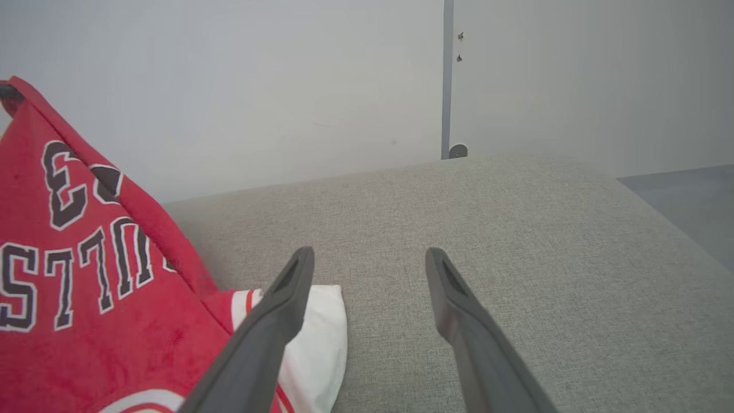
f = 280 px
Query: Estimate the distance that separates the point at 251,293 and the grey cushion @ 515,241.
Result: Approximately 0.227 m.
Query: What's the range from the camera to the point at 366,70?
Result: Approximately 0.494 m.
Query: How far off is the grey cushion @ 515,241 from whoever took this picture?
Result: The depth is 0.257 m.
Query: How far back from the lens is the pale wall @ 258,86?
Result: I'd say 0.499 m.
Query: How far into the scene is the point at 655,219, counting from the camera?
Result: Depth: 0.269 m.
Query: Tell me which of the point at 392,74 and the point at 350,167 sits nearer to the lens.
Result: the point at 392,74
Query: The point at 215,67 vs the point at 538,171, which is nearer the lens?
Result: the point at 538,171
Query: Tell me the distance from the viewpoint to the point at 251,293.
Result: Estimated at 0.198 m.
